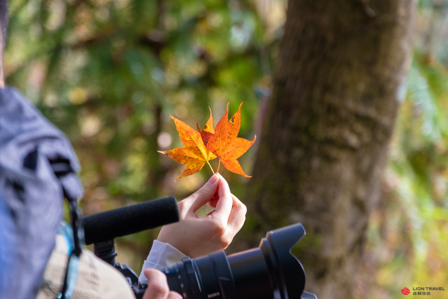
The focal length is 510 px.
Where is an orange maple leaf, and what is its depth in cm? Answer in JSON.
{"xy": [227, 142], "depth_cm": 70.5}
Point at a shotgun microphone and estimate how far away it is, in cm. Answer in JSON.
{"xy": [130, 219], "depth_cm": 61.6}
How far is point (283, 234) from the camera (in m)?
0.68
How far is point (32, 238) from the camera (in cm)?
47.2
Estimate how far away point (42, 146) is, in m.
0.51
